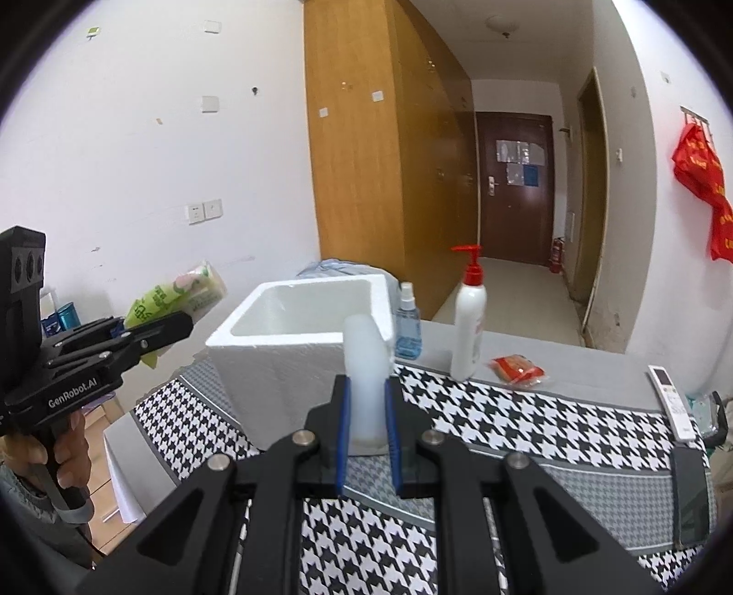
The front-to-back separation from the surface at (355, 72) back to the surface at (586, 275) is 93 cm.
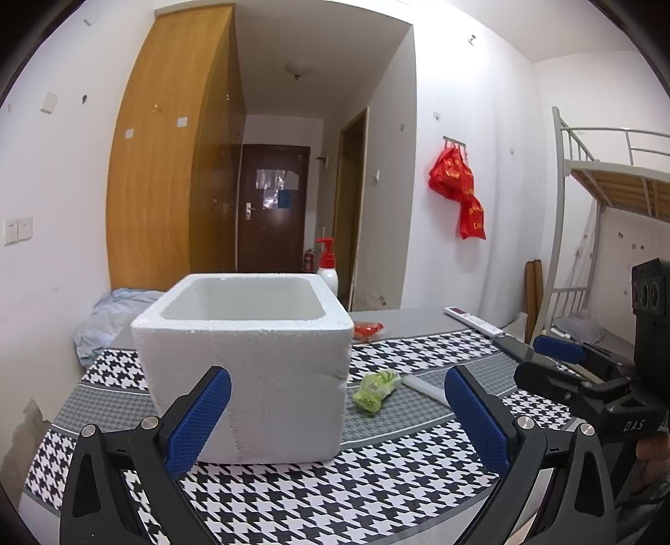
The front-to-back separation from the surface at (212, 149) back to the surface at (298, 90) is 87 cm.
